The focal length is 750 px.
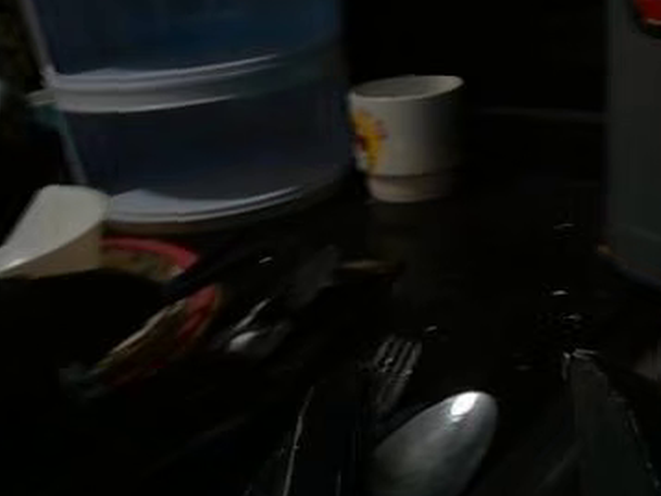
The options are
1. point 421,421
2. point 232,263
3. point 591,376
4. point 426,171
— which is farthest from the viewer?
point 426,171

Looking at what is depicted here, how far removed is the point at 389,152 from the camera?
535mm

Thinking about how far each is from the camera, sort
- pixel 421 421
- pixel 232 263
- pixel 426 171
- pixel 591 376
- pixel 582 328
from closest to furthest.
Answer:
pixel 591 376, pixel 421 421, pixel 582 328, pixel 232 263, pixel 426 171

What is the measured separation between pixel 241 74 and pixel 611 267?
0.285m

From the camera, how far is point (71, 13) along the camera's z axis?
570 mm

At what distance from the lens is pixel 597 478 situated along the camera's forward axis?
0.086 metres

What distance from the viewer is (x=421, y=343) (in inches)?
13.94

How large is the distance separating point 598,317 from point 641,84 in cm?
11.7

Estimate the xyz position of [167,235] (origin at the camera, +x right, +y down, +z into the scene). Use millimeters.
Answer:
(-119, -10, 563)

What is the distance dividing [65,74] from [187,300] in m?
0.276

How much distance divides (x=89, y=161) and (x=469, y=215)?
0.299 meters

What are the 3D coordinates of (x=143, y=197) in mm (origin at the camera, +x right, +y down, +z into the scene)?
(-140, -39, 579)

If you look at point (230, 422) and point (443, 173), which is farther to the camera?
point (443, 173)

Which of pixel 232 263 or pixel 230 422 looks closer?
pixel 230 422

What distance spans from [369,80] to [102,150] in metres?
0.224

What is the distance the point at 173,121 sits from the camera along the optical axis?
1.876 ft

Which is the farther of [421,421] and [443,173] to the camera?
[443,173]

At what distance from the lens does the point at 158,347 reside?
1.121 feet

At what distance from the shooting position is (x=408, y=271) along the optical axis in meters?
0.439

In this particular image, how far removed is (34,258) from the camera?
36.8cm

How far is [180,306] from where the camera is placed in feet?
1.219

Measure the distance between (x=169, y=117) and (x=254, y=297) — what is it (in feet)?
0.752

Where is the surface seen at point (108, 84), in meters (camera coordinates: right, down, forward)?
(-0.158, -0.118, 0.553)
